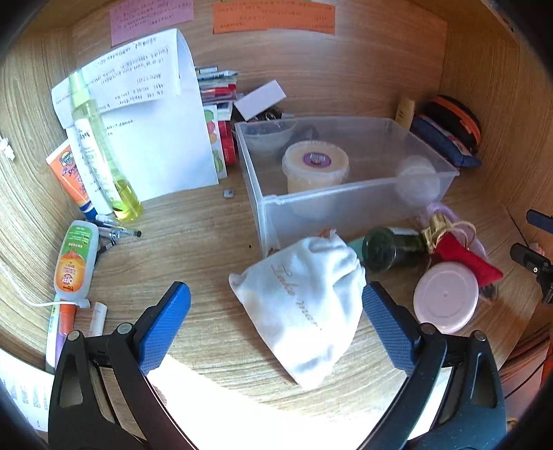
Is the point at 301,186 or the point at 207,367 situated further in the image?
the point at 301,186

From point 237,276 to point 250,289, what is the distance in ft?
0.071

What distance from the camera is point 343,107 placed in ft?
1.222

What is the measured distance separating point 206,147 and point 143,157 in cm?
8.7

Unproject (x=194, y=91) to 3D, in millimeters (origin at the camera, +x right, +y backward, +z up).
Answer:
(-90, -188, 145)

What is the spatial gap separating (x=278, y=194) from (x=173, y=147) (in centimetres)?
15.0

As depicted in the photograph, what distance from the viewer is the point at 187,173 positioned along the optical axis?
0.881ft

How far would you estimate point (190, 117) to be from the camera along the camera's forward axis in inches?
8.36

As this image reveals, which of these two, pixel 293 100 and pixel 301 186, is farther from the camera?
pixel 293 100

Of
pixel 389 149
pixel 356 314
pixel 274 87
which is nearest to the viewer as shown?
pixel 356 314

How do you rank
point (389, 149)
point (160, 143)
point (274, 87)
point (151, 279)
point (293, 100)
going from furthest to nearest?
1. point (293, 100)
2. point (389, 149)
3. point (274, 87)
4. point (160, 143)
5. point (151, 279)

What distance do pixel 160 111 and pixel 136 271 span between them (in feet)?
0.606

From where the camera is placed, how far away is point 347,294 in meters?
0.140

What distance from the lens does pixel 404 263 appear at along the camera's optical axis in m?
0.161

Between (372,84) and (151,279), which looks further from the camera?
(372,84)

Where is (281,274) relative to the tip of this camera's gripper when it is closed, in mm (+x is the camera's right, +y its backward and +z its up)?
(4, -13, 0)

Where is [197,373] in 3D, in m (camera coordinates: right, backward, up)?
(-0.064, -0.131, -0.121)

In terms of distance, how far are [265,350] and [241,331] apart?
0.026m

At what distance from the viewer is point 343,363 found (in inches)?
5.34

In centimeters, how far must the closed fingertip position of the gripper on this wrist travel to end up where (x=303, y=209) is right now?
6.2

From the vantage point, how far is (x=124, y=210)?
23.1 cm

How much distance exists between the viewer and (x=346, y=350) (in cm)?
14.3

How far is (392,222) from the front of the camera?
230 millimetres

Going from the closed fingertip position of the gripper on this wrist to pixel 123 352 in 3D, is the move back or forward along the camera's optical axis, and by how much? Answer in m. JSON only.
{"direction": "back", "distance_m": 0.081}

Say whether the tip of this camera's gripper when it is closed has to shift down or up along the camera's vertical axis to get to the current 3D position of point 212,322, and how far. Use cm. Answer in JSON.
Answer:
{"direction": "down", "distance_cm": 5.0}

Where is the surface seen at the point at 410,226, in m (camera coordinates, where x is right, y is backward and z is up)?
(0.168, -0.228, -0.004)

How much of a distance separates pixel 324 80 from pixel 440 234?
0.338 m
